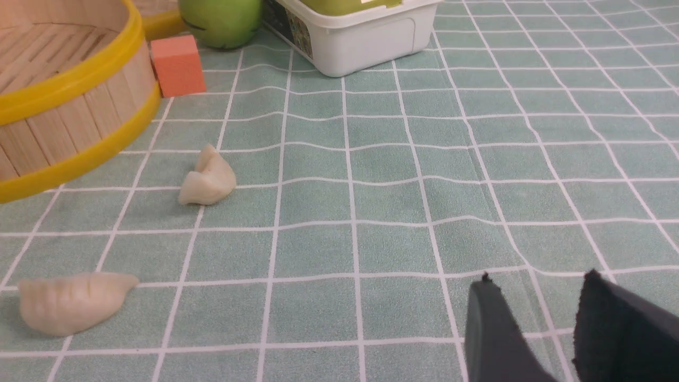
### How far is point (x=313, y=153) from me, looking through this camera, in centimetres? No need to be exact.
That's 35cm.

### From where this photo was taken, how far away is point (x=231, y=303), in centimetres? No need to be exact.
Its depth is about 25cm.

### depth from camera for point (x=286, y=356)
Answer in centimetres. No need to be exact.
About 23cm from the camera.

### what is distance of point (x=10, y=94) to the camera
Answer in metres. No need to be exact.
Looks like 0.28m.

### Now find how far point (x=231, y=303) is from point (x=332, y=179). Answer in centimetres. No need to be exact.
I get 11cm.

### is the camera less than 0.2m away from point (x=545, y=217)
no

